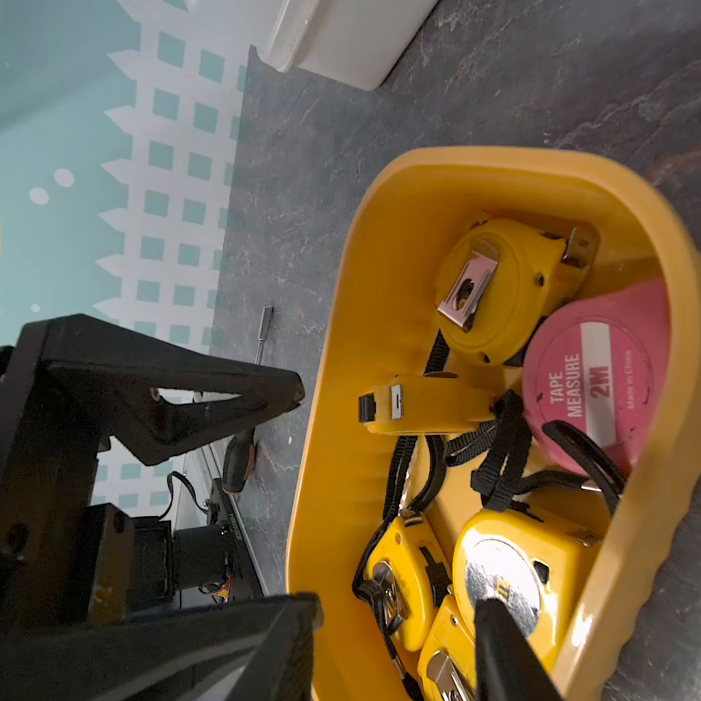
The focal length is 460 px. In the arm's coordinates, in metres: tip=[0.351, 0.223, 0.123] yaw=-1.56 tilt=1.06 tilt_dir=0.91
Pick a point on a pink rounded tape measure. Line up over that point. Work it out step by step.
Pink rounded tape measure: pixel (598, 351)
Going straight down, the gripper lands at: (658, 558)
Error right in the picture: about -0.004 m
Error up in the picture: about 0.066 m
Picture right, in the arm's axes = (cos(yaw), sin(yaw)) = (cos(-1.56), sin(-1.56)) = (0.011, -1.000)
Picture up, in the arm's axes = (-sin(yaw), cos(yaw)) = (1.000, 0.011)
Move = error right * picture right + error up * picture up = -0.004 * (0.011, -1.000) + 0.066 * (1.000, 0.011) = (0.066, 0.005) m
Goal = tip + move = (0.351, 0.223) + (0.066, 0.005) = (0.417, 0.228) m
Length of the move = sqrt(0.066^2 + 0.005^2) = 0.066 m
Lined up to begin with (within 0.02 m)? 0.066 >= 0.02, so no
